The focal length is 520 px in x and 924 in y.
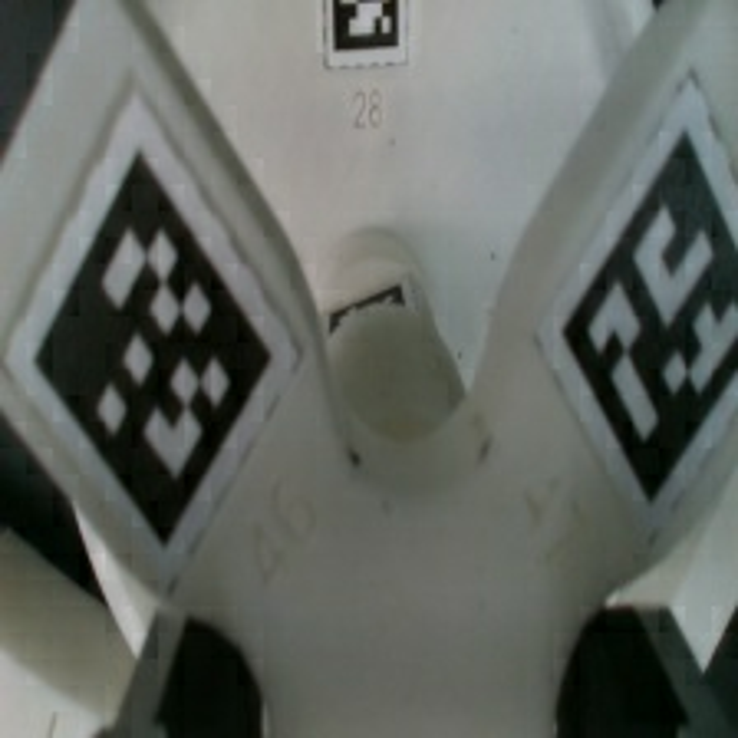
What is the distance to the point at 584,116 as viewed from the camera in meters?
0.173

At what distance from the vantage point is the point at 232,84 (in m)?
0.162

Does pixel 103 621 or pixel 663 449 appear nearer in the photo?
pixel 663 449

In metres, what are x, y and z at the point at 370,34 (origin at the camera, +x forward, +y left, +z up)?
(0.163, 0.001, 0.058)

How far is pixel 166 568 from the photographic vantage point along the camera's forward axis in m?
0.067

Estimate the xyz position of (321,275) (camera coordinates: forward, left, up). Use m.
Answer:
(0.172, 0.018, 0.016)

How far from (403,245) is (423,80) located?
0.030 meters

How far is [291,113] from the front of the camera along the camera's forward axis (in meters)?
0.165

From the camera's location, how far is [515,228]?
177 millimetres

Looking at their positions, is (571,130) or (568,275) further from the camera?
(571,130)

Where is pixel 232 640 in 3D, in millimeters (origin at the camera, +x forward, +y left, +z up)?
(71, 19, -21)

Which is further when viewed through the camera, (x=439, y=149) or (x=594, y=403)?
(x=439, y=149)

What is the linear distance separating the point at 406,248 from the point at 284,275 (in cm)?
11.6

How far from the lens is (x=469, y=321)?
0.182 m

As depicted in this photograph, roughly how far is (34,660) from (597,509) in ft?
0.581

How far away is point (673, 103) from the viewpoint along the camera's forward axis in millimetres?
58

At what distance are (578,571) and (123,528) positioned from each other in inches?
2.33

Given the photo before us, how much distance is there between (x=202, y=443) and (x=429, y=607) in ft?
0.107

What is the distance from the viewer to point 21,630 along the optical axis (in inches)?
6.73

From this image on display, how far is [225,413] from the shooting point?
0.063m
